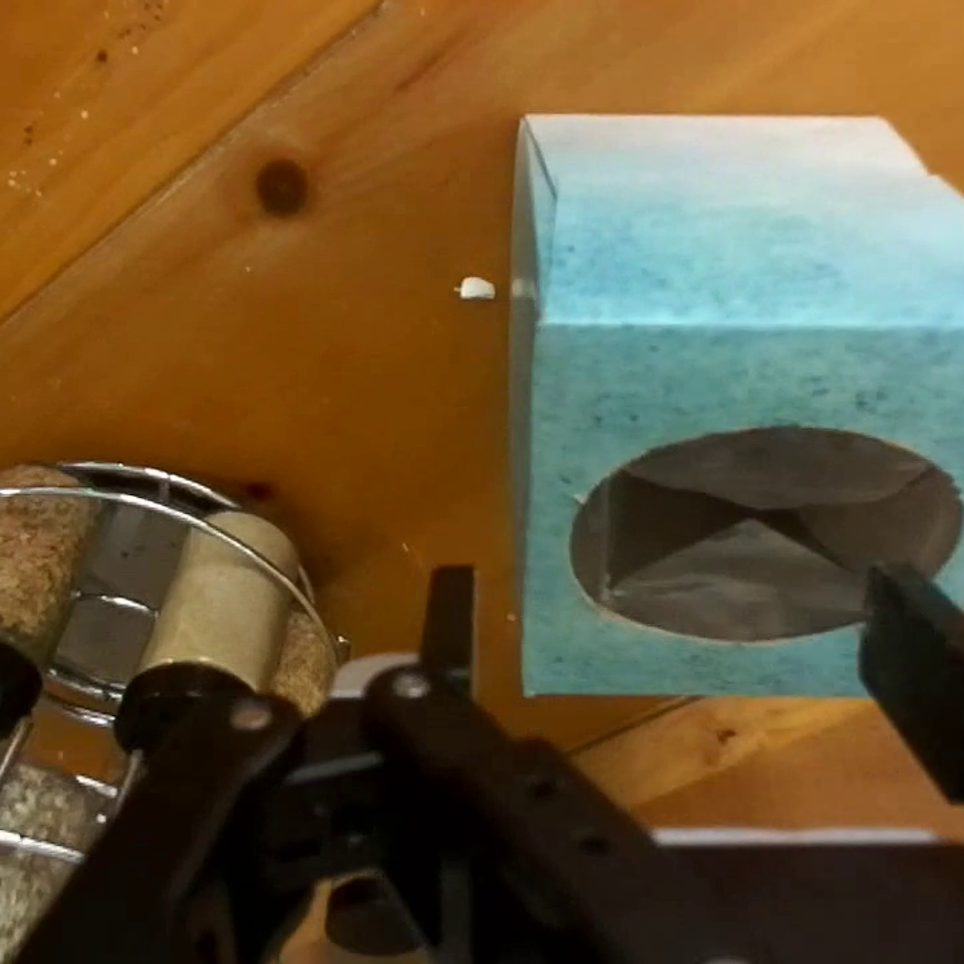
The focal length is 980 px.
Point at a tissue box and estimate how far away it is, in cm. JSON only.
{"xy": [791, 336], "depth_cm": 18.3}
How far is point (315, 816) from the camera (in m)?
0.114
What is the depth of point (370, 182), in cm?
30.1
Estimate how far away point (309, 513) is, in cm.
38.4
